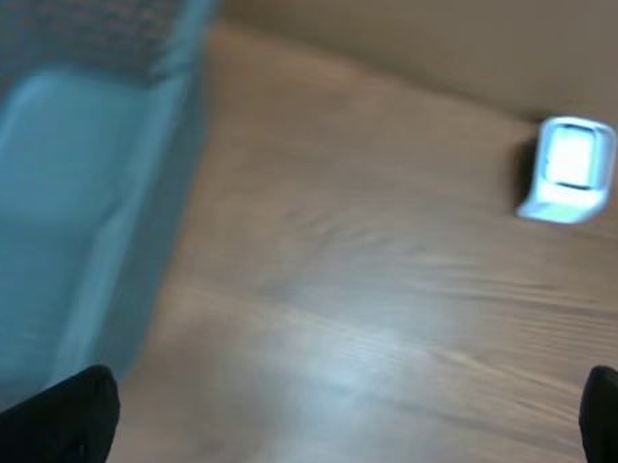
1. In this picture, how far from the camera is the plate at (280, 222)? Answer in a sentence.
No plate in view, so I can't say.
2. what is distance of the point at (117, 455) to the camera
Tell me briefly.
47 cm from the camera.
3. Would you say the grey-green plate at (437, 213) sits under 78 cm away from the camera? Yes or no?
There isn't a grey-green plate in this view.
4. Find the basket. Give the pixel, then the depth in centimetres.
(27, 220), 53 cm
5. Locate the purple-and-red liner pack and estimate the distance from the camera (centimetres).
I can't tell, because I don't see any purple-and-red liner pack.
